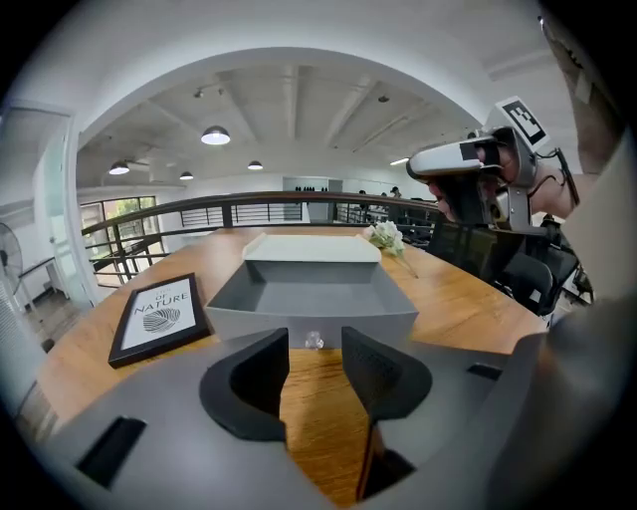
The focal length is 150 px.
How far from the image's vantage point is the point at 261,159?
552.7 centimetres

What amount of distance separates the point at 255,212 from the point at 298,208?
2079 mm

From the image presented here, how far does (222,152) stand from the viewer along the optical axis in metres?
4.945

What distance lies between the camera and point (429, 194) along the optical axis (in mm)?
5328

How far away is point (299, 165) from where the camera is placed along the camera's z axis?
5948 millimetres

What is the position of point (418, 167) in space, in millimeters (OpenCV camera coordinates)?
(115, -98, 137)

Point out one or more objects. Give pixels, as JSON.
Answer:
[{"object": "knob", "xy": [314, 342]}]

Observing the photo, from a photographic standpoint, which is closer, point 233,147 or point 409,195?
point 233,147

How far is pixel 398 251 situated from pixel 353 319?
0.401 metres

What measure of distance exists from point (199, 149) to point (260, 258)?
7353 millimetres

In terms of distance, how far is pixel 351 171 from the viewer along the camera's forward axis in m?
6.343

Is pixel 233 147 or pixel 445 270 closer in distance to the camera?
pixel 445 270

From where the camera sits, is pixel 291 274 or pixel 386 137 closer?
pixel 291 274

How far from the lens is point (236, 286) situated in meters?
0.208

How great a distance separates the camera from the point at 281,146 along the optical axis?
539.8cm

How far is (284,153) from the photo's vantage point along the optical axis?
557.8cm

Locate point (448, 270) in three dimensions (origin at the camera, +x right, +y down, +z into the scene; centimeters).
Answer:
(41.3, 5.1, 37.9)

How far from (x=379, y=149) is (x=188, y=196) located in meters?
9.057
